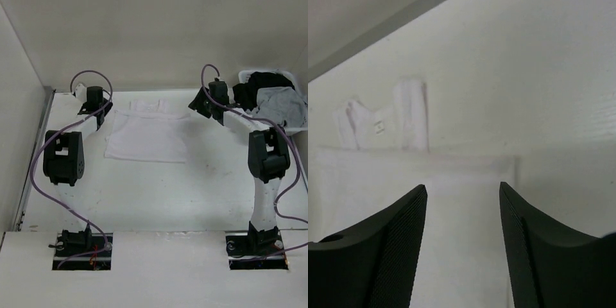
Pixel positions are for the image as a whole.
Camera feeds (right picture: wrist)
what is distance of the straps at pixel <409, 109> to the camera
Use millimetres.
About 304 mm.
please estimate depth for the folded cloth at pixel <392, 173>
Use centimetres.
Approximately 32.5 cm.
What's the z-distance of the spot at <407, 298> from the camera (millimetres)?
Estimated at 103 mm.
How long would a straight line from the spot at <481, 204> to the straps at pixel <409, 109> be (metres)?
Around 0.143 m, point to point.
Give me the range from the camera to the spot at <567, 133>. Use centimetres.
The spot at <567, 133> sits about 20.3 cm away.
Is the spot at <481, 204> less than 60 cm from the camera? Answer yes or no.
yes
